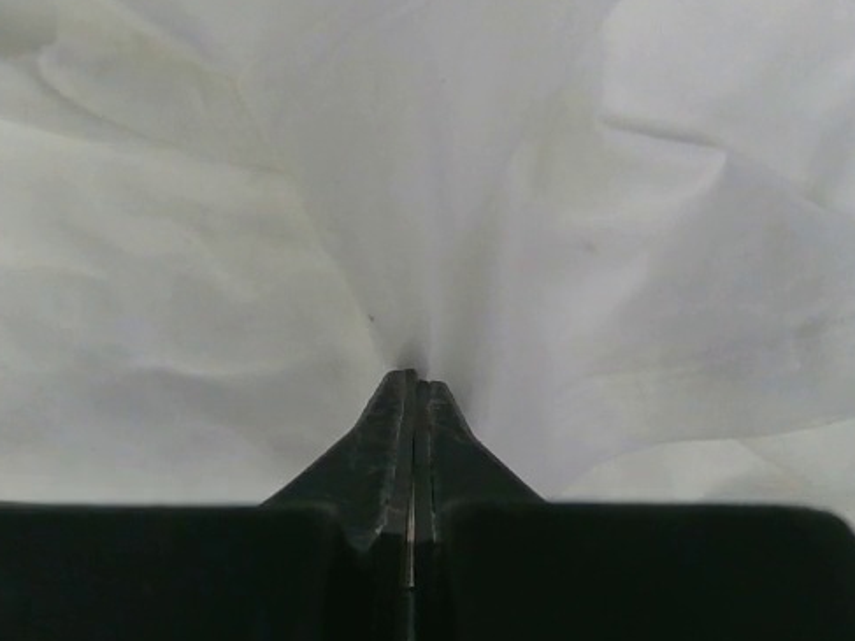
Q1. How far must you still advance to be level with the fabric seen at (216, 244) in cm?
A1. Roughly 3.4 centimetres.

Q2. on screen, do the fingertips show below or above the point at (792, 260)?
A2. In the photo, the fingertips are below the point at (792, 260).

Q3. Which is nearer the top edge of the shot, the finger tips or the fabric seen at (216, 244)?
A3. The fabric seen at (216, 244) is closer to the top edge than the finger tips.

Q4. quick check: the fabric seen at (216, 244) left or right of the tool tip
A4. Left, as far as I can tell.

